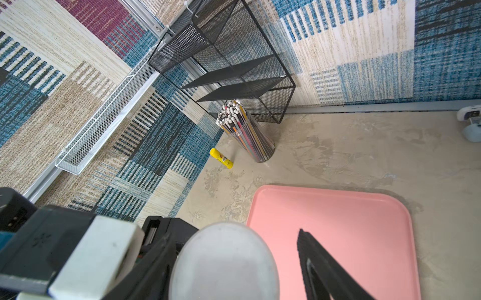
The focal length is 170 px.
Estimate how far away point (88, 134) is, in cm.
50.4
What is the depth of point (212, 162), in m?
0.710
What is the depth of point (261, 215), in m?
0.434
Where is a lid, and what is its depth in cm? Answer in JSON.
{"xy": [223, 261], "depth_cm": 9.2}
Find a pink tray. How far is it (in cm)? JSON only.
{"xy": [338, 220], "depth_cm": 32.7}
